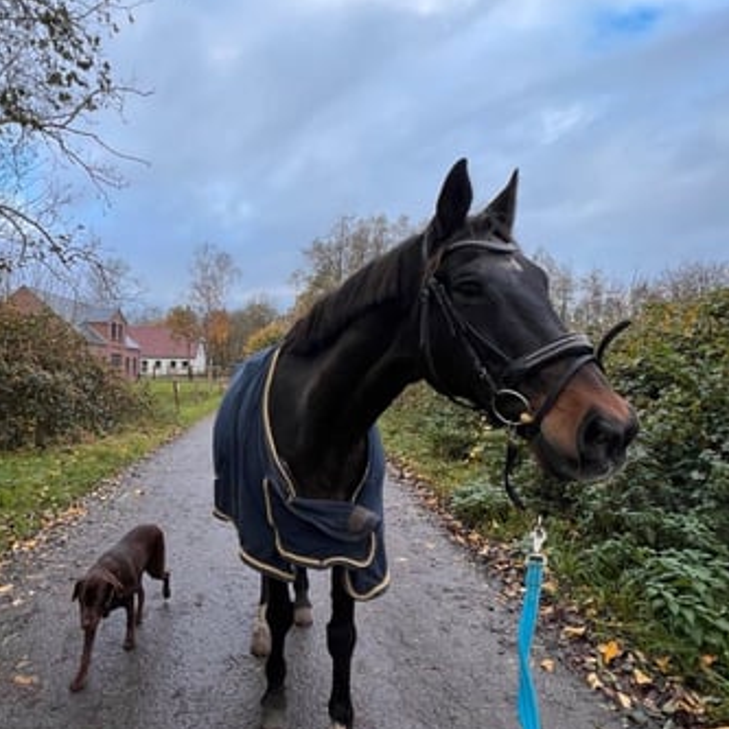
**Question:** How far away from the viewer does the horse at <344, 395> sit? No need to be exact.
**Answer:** 1.9 m

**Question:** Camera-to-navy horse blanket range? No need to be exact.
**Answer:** 2.0 m

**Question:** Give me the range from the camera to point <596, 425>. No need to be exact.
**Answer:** 1.4 m

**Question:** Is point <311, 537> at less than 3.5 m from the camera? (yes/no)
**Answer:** Yes

